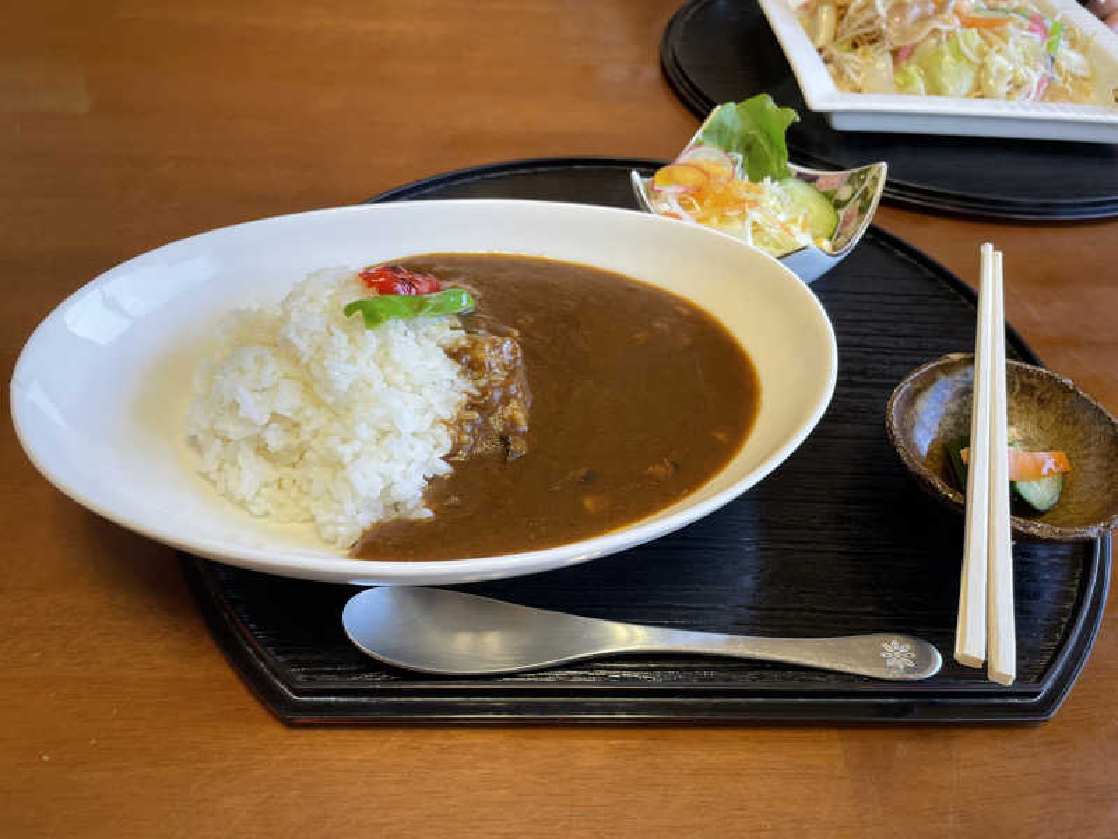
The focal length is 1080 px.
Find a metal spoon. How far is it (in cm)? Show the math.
Pixel: (580, 638)
Edge pixels: (345, 625), (941, 659)
Apparent size = √((941 - 345)² + (659 - 625)²) = 597 px
Physical size ≈ 18.1 cm
Distance from the camera = focal length × physical size / apparent size = 1080 × 18.1 / 597 = 32.7 cm
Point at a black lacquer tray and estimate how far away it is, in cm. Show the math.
Pixel: (728, 557)
Edge pixels: (218, 641), (1106, 543)
Apparent size = √((1106 - 218)² + (641 - 543)²) = 893 px
Physical size ≈ 29.2 cm
Distance from the camera = focal length × physical size / apparent size = 1080 × 29.2 / 893 = 35.3 cm
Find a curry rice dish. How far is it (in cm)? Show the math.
Pixel: (481, 409)
Edge pixels: (187, 429), (758, 388)
Apparent size = √((758 - 187)² + (429 - 388)²) = 572 px
Physical size ≈ 19.9 cm
Distance from the camera = focal length × physical size / apparent size = 1080 × 19.9 / 572 = 37.6 cm
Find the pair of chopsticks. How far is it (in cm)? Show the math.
Pixel: (988, 498)
Edge pixels: (988, 242), (988, 674)
Apparent size = 674 - 242 = 432 px
Physical size ≈ 13.4 cm
Distance from the camera = focal length × physical size / apparent size = 1080 × 13.4 / 432 = 33.5 cm
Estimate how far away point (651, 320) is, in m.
0.429
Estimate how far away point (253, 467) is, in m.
0.357
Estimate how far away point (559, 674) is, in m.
0.327
